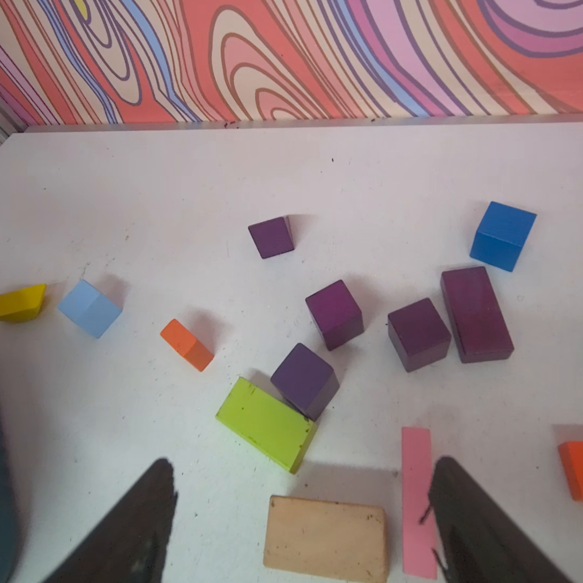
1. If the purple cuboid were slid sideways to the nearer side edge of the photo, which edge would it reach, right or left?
Right.
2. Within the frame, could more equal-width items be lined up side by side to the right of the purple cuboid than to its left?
No.
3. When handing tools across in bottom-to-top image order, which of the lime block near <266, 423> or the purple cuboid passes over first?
The lime block.
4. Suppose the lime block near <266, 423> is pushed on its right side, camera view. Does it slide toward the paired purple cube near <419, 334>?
No.
